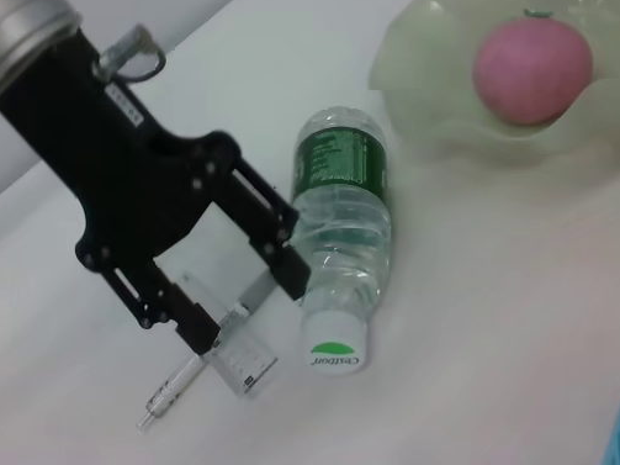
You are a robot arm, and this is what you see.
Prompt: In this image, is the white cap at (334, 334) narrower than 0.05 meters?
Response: yes

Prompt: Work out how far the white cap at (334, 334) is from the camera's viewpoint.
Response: approx. 362 millimeters

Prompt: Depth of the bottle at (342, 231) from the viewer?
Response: approx. 398 millimeters

